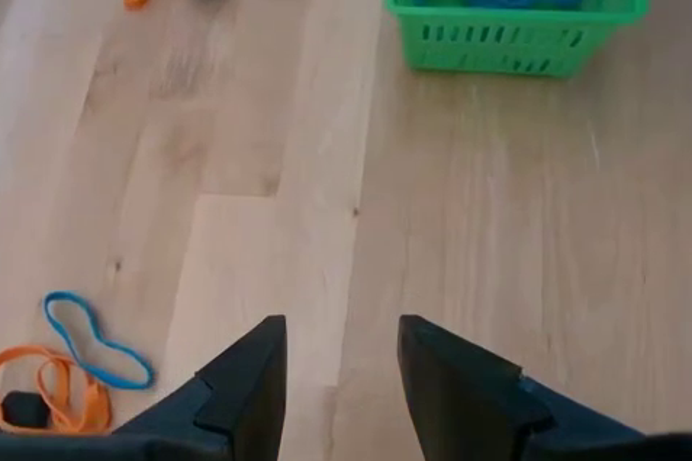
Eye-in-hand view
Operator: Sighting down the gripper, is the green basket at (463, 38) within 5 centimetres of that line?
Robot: no
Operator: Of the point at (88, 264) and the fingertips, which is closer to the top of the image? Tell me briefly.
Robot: The point at (88, 264) is nearer the top of the image than the fingertips.
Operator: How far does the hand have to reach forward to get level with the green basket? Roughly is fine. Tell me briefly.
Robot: Around 16 centimetres forward.
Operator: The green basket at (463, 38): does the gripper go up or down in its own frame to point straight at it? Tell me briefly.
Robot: Move the gripper up.
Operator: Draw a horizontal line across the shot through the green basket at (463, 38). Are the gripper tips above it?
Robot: No.
